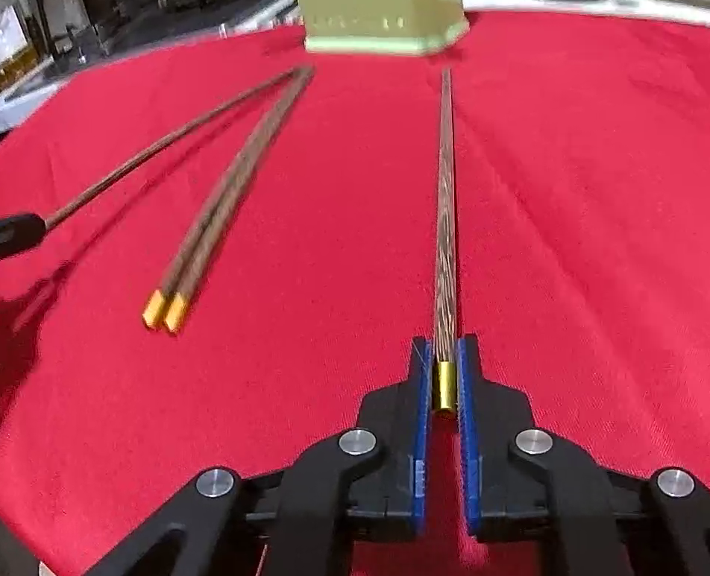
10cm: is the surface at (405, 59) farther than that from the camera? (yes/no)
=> Yes
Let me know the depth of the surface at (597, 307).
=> 14.5cm, roughly.
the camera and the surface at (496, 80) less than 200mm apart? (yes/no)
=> No
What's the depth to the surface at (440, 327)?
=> It's roughly 14.5cm from the lens.
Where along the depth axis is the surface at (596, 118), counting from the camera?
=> 21.7cm or so.
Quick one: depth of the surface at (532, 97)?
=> Depth: 24.2cm.
